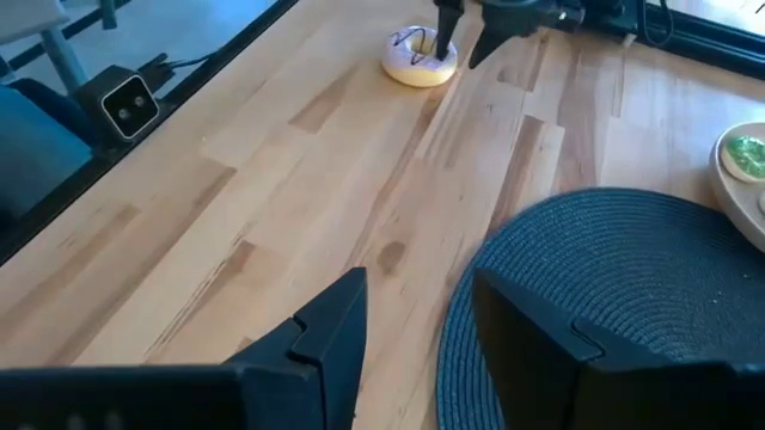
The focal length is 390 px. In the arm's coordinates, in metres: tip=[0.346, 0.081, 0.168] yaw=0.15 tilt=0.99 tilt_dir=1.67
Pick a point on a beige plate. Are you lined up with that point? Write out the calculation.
Beige plate: at (736, 195)
Where the gripper would land, going straight down: (384, 405)
Gap right in the image: about 0.330 m
Gap up in the image: about 0.184 m
Image right, in the arm's axes = (cos(yaw), sin(yaw)) = (cos(0.15), sin(0.15)) = (0.989, 0.149)
Image up, in the arm's axes = (-sin(yaw), cos(yaw)) = (-0.149, 0.989)
Move = gap right * image right + gap up * image up = 0.330 * (0.989, 0.149) + 0.184 * (-0.149, 0.989) = (0.299, 0.231) m
New position = tip + move = (0.346, 0.081) + (0.299, 0.231) = (0.645, 0.312) m
Length of the move = sqrt(0.299^2 + 0.231^2) = 0.378 m
Lined up (within 0.02 m)? 0.378 >= 0.02, so no
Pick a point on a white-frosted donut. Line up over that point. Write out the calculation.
White-frosted donut: at (412, 66)
Where the gripper would land, going straight down: (384, 405)
Gap right in the image: about 0.022 m
Gap up in the image: about 0.319 m
Image right, in the arm's axes = (cos(yaw), sin(yaw)) = (cos(0.15), sin(0.15)) = (0.989, 0.149)
Image up, in the arm's axes = (-sin(yaw), cos(yaw)) = (-0.149, 0.989)
Move = gap right * image right + gap up * image up = 0.022 * (0.989, 0.149) + 0.319 * (-0.149, 0.989) = (-0.026, 0.319) m
New position = tip + move = (0.346, 0.081) + (-0.026, 0.319) = (0.320, 0.400) m
Length of the move = sqrt((-0.026)^2 + 0.319^2) = 0.320 m
Lined up before the move (within 0.02 m)? 0.320 >= 0.02, so no
